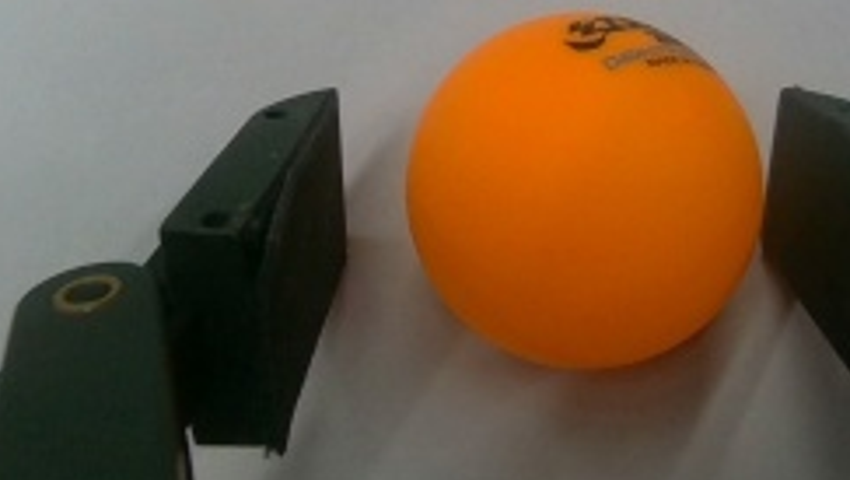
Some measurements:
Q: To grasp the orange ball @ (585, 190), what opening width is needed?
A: roughly 1.4 inches
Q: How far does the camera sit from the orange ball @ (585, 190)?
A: Around 2.8 inches.
